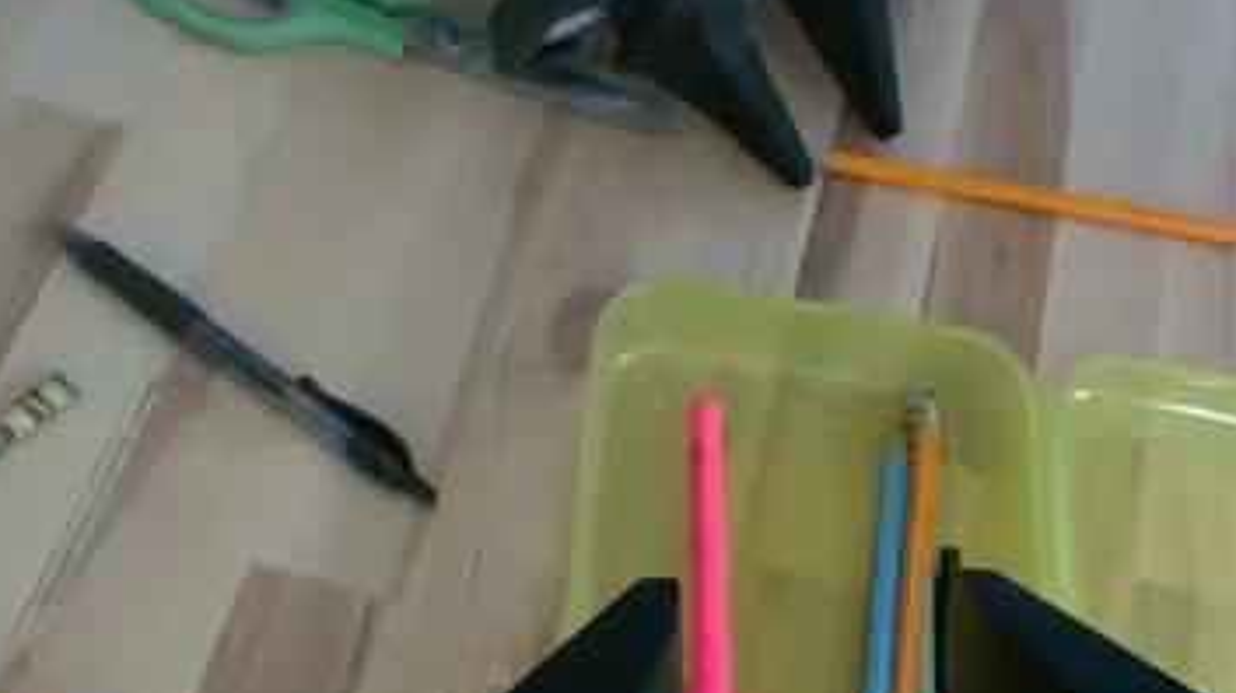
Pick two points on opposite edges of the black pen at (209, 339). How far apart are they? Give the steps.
Actual size ≈ 13.8 cm
Edges: (56, 237), (435, 490)
Size in pixels = sqrt((435 - 56)^2 + (490 - 237)^2) = 456 px
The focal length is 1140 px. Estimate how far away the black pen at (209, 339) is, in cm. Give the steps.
Distance from the camera = focal length * actual size / size in pixels = 1140 * 13.8 / 456 = 34.5 cm
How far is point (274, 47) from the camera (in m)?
0.372
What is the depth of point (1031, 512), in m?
0.338
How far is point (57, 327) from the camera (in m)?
0.330
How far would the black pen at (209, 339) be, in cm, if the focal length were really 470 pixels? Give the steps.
Distance from the camera = focal length * actual size / size in pixels = 470 * 13.8 / 456 = 14.2 cm
